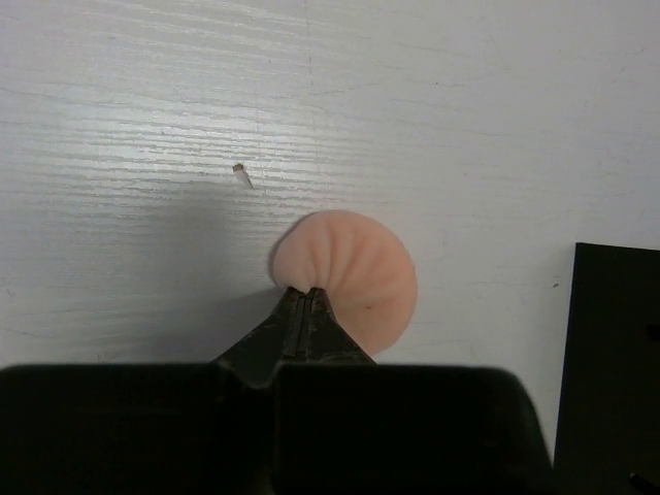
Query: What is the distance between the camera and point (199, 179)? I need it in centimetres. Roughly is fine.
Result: 14
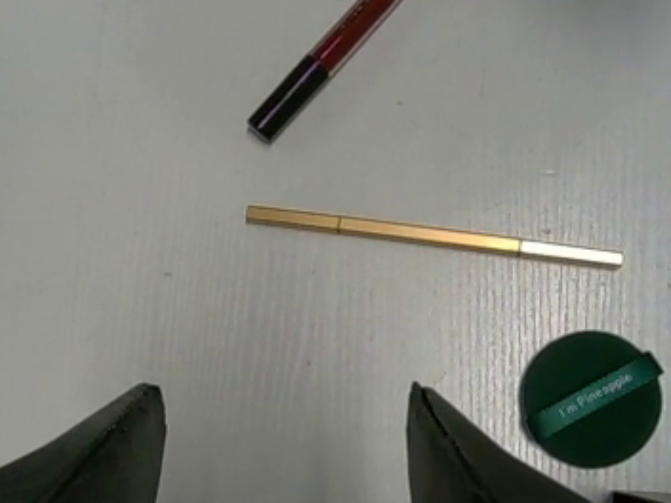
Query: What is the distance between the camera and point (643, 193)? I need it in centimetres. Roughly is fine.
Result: 31
